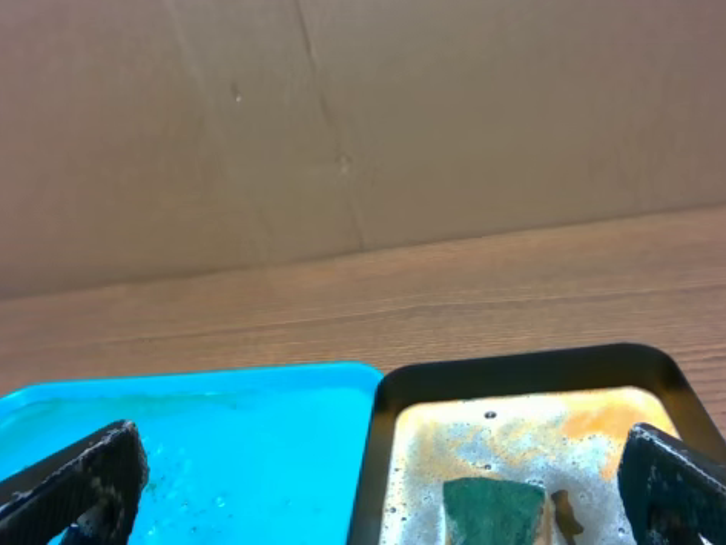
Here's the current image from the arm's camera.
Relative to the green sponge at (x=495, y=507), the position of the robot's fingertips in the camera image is higher.
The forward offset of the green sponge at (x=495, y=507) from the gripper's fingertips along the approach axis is 11 centimeters.
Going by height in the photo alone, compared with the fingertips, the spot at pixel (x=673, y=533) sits lower.
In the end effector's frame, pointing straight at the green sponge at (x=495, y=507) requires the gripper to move down.
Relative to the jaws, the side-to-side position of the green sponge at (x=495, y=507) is 6 centimeters right.
